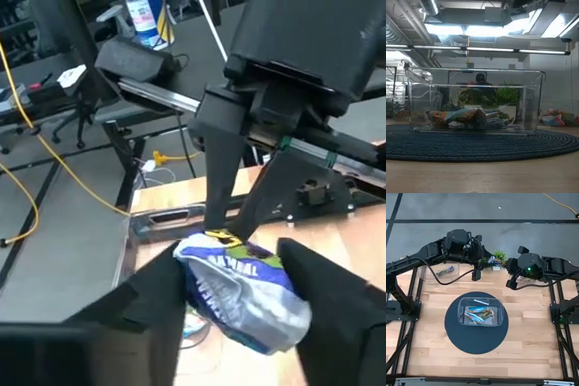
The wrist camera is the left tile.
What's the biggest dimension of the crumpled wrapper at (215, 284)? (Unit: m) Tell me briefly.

The estimated length of the crumpled wrapper at (215, 284) is 0.037 meters.

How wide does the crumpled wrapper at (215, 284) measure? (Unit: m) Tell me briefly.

In reality, the crumpled wrapper at (215, 284) is 0.025 meters wide.

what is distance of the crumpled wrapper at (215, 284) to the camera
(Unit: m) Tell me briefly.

The crumpled wrapper at (215, 284) lies at roughly 0.088 meters from the camera.

